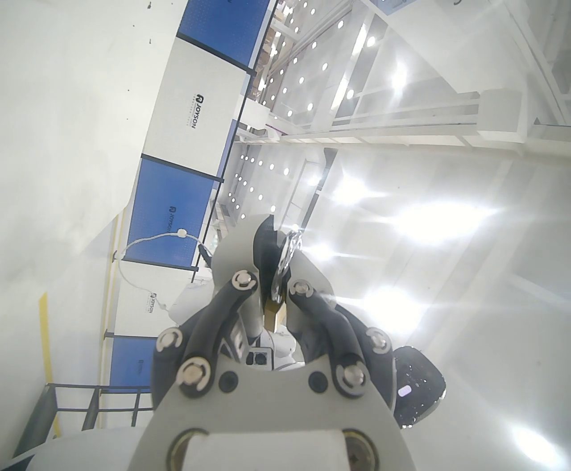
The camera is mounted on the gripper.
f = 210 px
Query: Check which of the spot at [463, 437] and the spot at [382, 80] is farther from the camera. Use a full sentence.
Result: Of the two, the spot at [463, 437] and the spot at [382, 80], the farther is the spot at [382, 80].
Query: Give the 3D distance separating the spot at [382, 80] and the spot at [232, 188]. Use a full sentence.
Result: The actual distance between the spot at [382, 80] and the spot at [232, 188] is close to 8.22 meters.
Query: Between the spot at [171, 205] and the spot at [115, 383], how far is it? Use a full sentence.
Result: Measured point to point, the spot at [115, 383] and the spot at [171, 205] are 4.05 meters apart.
